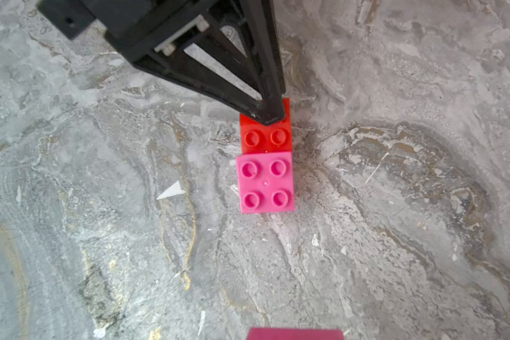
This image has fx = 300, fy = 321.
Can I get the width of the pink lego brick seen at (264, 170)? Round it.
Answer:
Around 3 cm
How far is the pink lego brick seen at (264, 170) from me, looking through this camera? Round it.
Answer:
Around 17 cm
